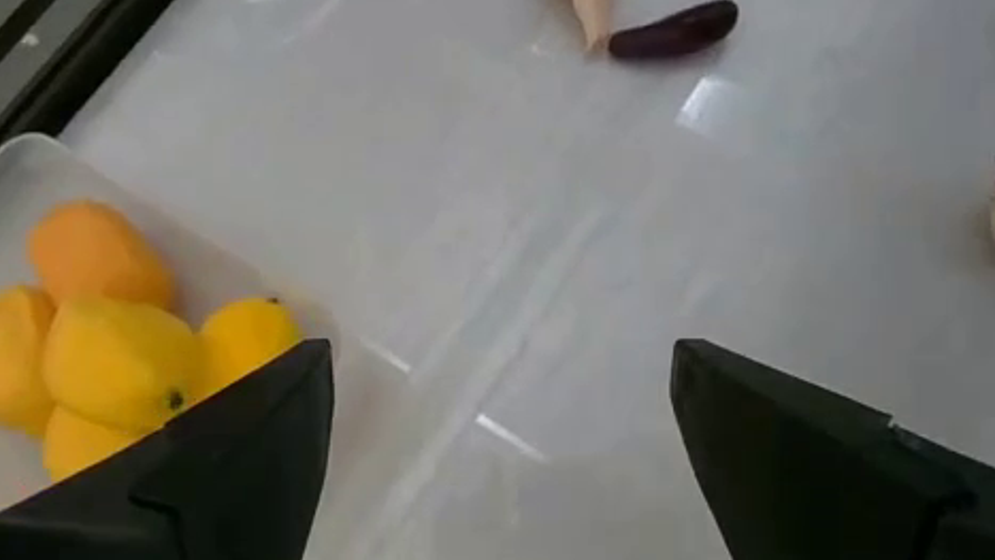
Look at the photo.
[request] Quick check: fingertips to the yellow fruit @ (1, 333), along the approach axis, how far, in millimetres? No need to be exact.
[reply] 166
[request] Could you tell me the side and height adjustment to line the gripper up with the long dark purple eggplant @ (678, 35), in millimetres? No need to be exact. Use signs: + is left and up.
[reply] -101, 46
[request] Left or right of the claw is the yellow fruit @ (1, 333)?
[reply] left
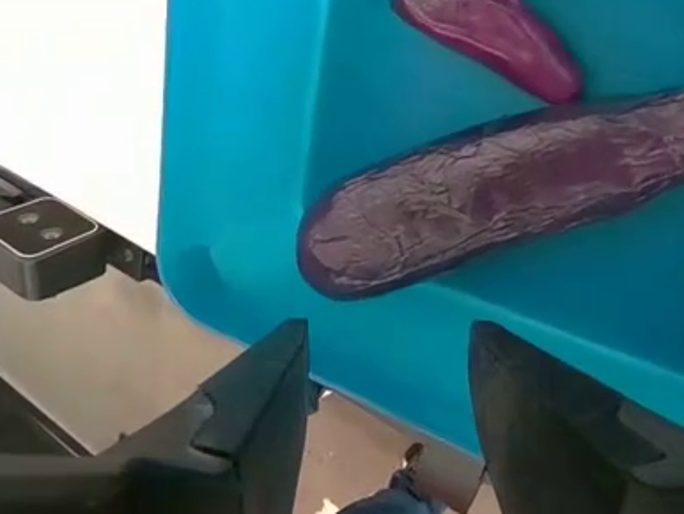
[request] Quick check: fingertips to the teal basket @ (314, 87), along the approach axis, how far, in millimetres? No need to be exact.
[reply] 120
[request] Could you tell me the side and height adjustment to line the gripper up with the teal basket, in millimetres? No need to be exact. Positive means left and up.
[reply] 20, 34
